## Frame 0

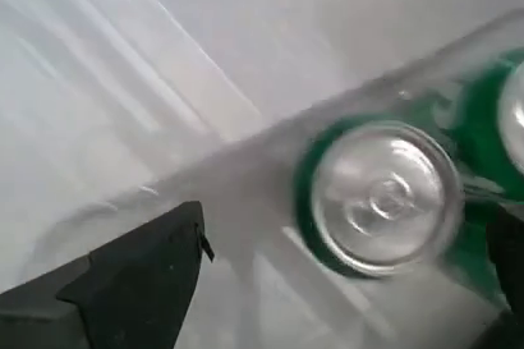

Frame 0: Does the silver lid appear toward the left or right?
right
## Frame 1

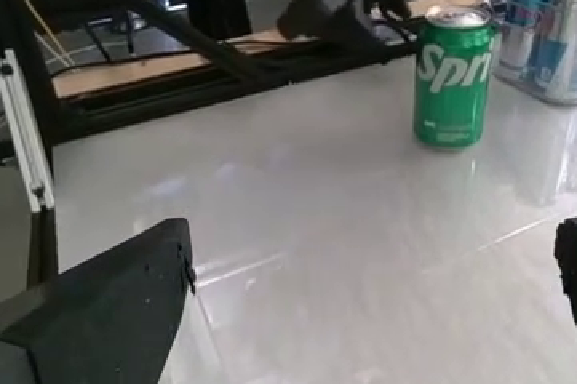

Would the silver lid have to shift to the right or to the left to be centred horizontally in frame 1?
left
